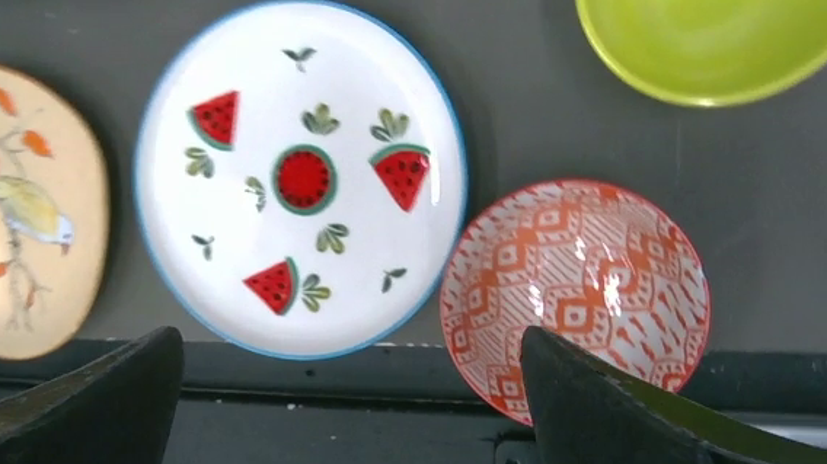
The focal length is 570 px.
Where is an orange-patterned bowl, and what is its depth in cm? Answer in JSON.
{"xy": [580, 259], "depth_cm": 29.8}
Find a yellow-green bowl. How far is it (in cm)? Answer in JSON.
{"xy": [703, 5], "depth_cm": 27.1}
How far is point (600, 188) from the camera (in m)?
0.25
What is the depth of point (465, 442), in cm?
33.7
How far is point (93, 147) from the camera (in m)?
0.36
